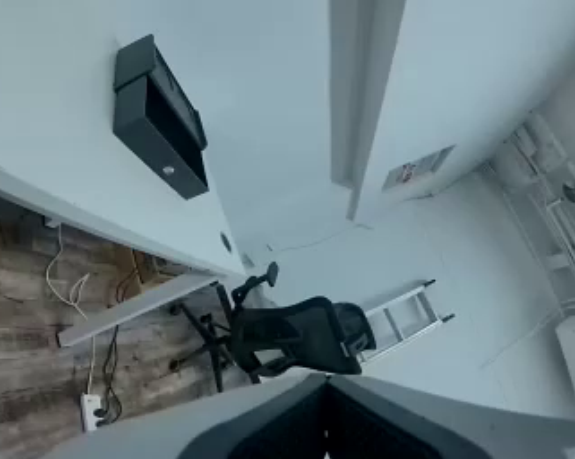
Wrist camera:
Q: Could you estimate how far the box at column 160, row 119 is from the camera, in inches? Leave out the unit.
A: 19.3
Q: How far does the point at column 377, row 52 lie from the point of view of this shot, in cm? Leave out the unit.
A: 82.7
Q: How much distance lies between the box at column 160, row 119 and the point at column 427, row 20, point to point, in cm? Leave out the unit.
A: 78.5
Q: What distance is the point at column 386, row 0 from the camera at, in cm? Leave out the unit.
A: 63.5
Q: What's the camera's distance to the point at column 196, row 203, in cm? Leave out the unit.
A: 62.7
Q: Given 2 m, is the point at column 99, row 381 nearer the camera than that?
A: yes
